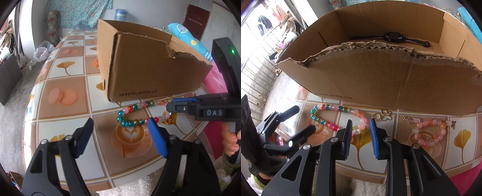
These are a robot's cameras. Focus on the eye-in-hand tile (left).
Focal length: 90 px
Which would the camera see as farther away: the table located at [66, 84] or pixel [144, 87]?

table located at [66, 84]

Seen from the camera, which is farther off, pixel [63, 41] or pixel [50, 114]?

pixel [63, 41]

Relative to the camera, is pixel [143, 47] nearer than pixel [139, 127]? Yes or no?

yes

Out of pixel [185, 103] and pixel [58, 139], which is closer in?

pixel [58, 139]

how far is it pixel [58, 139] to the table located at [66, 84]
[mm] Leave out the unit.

109

